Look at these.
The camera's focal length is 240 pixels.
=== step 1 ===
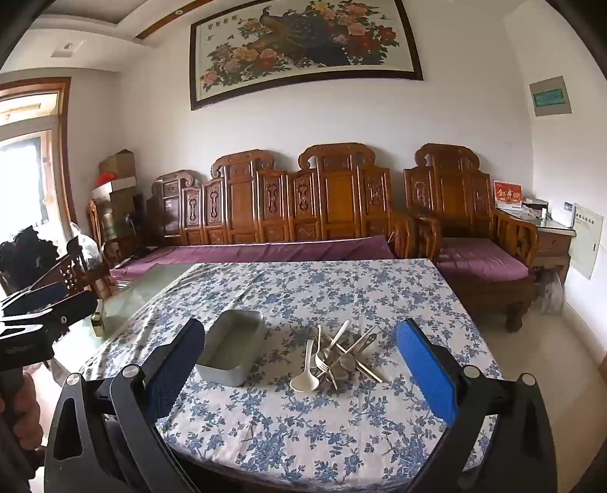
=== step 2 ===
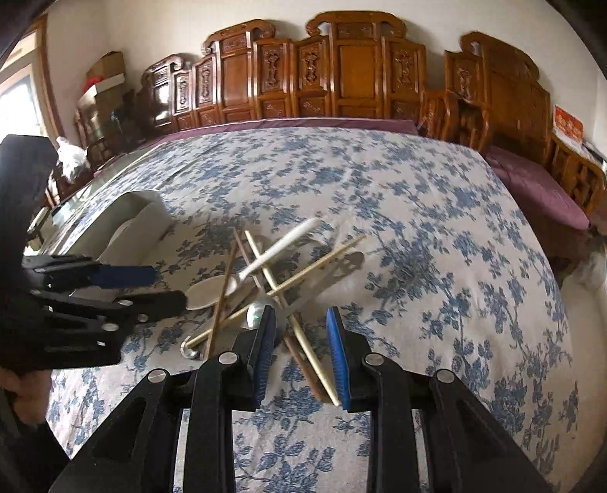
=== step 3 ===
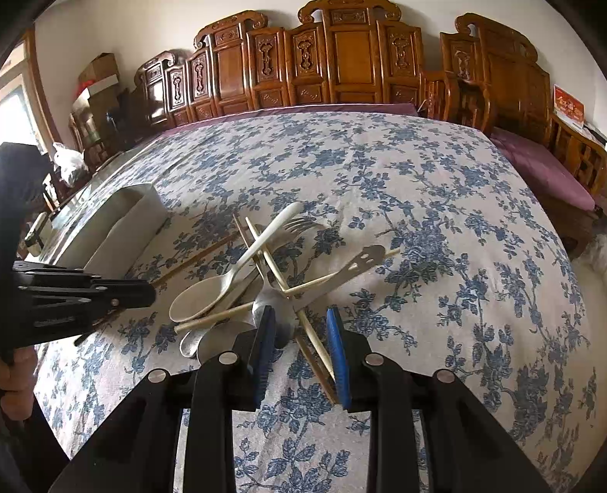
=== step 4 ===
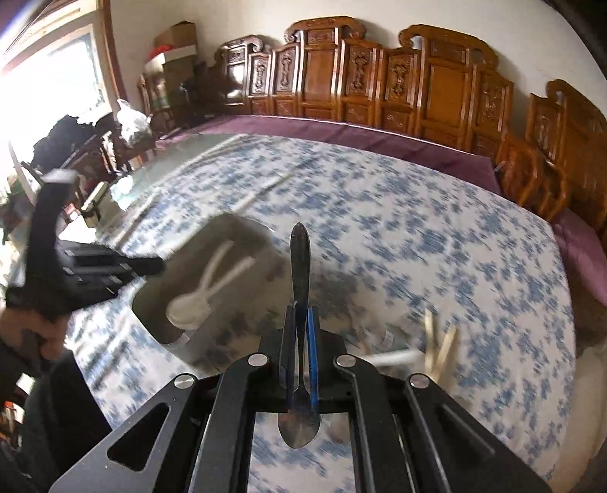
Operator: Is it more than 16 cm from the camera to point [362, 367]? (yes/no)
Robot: No
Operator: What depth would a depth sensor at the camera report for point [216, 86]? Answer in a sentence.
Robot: In this image, the depth of point [216, 86] is roughly 152.3 cm.
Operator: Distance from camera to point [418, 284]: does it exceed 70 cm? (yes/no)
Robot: No
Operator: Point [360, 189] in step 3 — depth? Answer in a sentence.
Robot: Point [360, 189] in step 3 is at a depth of 28.0 cm.
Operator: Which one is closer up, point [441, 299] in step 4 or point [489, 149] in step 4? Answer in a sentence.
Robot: From the camera's viewpoint, the closer of point [441, 299] in step 4 and point [489, 149] in step 4 is point [441, 299] in step 4.
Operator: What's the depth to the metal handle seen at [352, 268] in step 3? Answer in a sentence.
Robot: The estimated depth of the metal handle seen at [352, 268] in step 3 from the camera is 18.9 cm.
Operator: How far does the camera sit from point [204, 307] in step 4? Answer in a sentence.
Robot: The picture puts point [204, 307] in step 4 at a depth of 29.0 cm.
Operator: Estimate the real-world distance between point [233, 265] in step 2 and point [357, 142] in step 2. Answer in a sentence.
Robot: The vector from point [233, 265] in step 2 to point [357, 142] in step 2 has a length of 39.9 cm.
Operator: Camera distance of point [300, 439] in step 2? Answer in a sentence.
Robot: The picture puts point [300, 439] in step 2 at a depth of 12.2 cm.
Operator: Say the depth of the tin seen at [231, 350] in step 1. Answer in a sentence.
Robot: The tin seen at [231, 350] in step 1 has a depth from the camera of 52.0 cm.
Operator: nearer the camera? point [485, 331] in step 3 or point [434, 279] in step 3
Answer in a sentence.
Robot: Between point [485, 331] in step 3 and point [434, 279] in step 3, the lens is nearest to point [485, 331] in step 3.
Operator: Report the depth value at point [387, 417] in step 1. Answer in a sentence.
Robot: By my estimate, point [387, 417] in step 1 is 31.3 cm from the camera.
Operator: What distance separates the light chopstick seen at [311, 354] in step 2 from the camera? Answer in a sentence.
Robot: The z-distance from the camera to the light chopstick seen at [311, 354] in step 2 is 16.3 cm.
